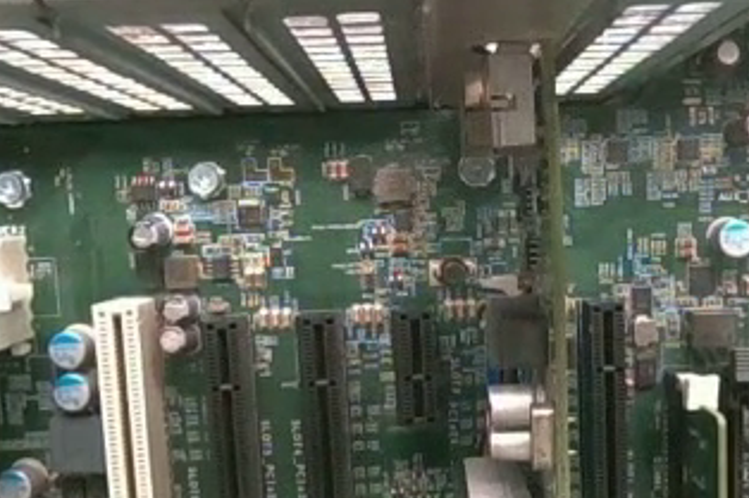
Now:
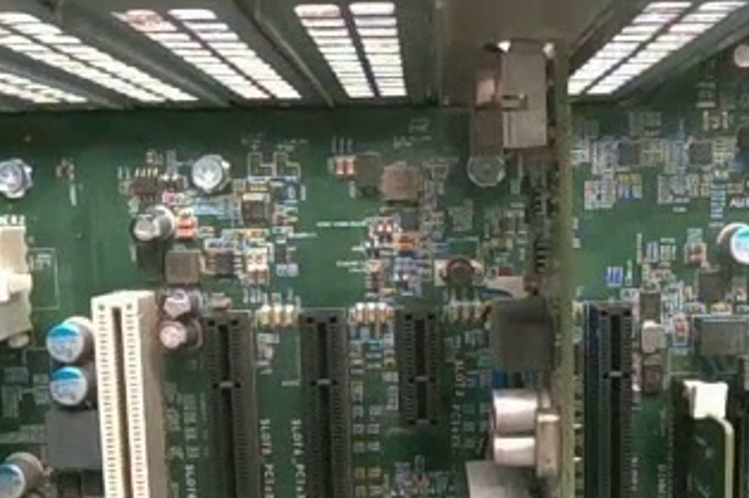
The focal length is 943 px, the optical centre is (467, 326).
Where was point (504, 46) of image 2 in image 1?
[491, 48]
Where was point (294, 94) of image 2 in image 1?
[286, 100]
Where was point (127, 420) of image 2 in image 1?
[130, 424]
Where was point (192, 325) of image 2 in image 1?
[191, 329]
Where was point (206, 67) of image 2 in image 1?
[199, 77]
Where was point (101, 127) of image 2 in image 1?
[97, 137]
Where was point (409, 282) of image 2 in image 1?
[403, 282]
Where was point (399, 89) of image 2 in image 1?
[389, 93]
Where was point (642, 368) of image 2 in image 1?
[636, 362]
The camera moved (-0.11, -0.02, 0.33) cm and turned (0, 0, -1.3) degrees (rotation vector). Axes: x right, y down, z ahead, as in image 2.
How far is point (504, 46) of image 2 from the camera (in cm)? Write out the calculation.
In image 1: (491, 48)
Lens distortion: small
With the camera's turn undone = (491, 48) rotated by (0, 0, 1.3) degrees = (497, 49)
Disparity in x = 497 - 504 = -7 px, too small to triangulate
Estimated depth: about 12.9 cm
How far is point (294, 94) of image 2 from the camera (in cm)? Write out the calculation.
In image 1: (286, 100)
Lens distortion: small
With the camera's turn undone = (286, 100) rotated by (0, 0, 1.3) degrees = (291, 96)
Disparity in x = 291 - 294 = -3 px, too small to triangulate
Estimated depth: about 17.8 cm
